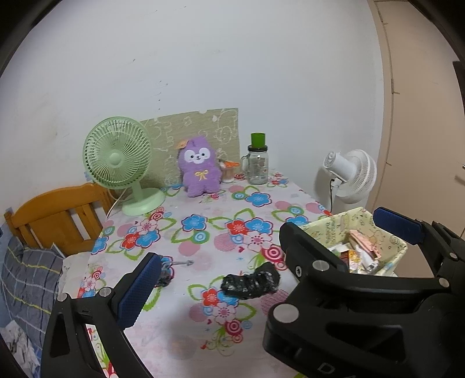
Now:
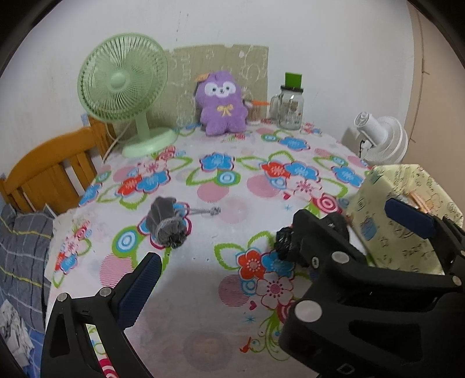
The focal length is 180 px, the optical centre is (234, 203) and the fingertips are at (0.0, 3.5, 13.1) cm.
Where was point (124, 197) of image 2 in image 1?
[127, 250]
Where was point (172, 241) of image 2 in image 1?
[161, 282]
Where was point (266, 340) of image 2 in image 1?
[216, 343]
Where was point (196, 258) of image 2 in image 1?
[177, 293]
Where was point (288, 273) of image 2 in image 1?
[234, 303]
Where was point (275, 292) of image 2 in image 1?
[223, 314]
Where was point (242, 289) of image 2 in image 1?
[203, 311]
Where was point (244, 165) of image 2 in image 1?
[214, 225]
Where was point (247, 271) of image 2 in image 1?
[207, 301]
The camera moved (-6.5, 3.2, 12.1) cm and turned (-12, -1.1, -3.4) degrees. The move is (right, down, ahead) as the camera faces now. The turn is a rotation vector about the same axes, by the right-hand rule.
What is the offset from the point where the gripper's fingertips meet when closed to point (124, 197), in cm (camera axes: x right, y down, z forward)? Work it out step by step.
In image 1: (127, 250)
Lens distortion: too large to triangulate
Estimated depth ~ 29.2 cm
Right of the camera ~ -20.7 cm
Down from the camera ~ -1.0 cm
Offset = (right, down, depth) - fingertips = (-20.7, -1.0, 29.2) - (0.0, 3.5, 13.1) = (-20.7, -4.5, 16.1) cm
Between the fingers? no
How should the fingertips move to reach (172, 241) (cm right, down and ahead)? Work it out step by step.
In image 1: (161, 282)
Lens distortion: too large to triangulate
Estimated depth ~ 20.4 cm
Right of the camera ~ -7.5 cm
Down from the camera ~ 4.6 cm
Offset = (right, down, depth) - fingertips = (-7.5, 4.6, 20.4) - (0.0, 3.5, 13.1) = (-7.5, 1.1, 7.3) cm
Between the fingers? no
